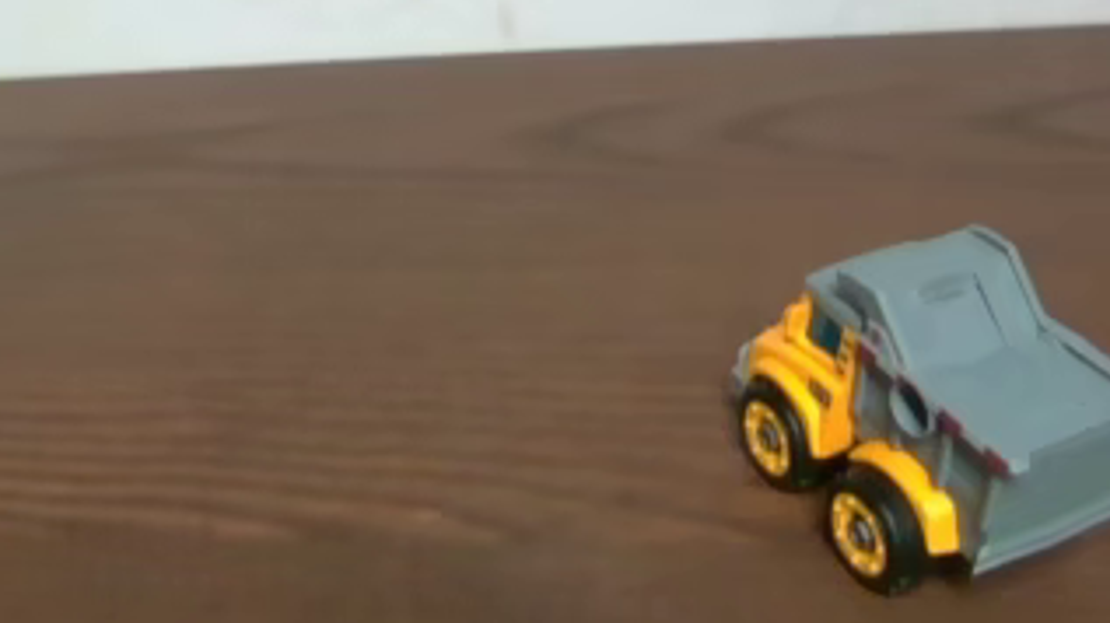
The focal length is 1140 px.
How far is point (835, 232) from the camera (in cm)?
44.0
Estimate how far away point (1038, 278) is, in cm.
40.2
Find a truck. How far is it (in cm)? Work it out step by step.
Location: (940, 404)
Edge pixels: (807, 288), (1065, 540)
Size in the image = √((1065 − 807)² + (540 − 288)²) = 361 px
True size ≈ 8.8 cm
Distance = focal length × true size ÷ size in the image = 1140 × 8.8 ÷ 361 = 27.8 cm
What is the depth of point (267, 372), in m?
0.403
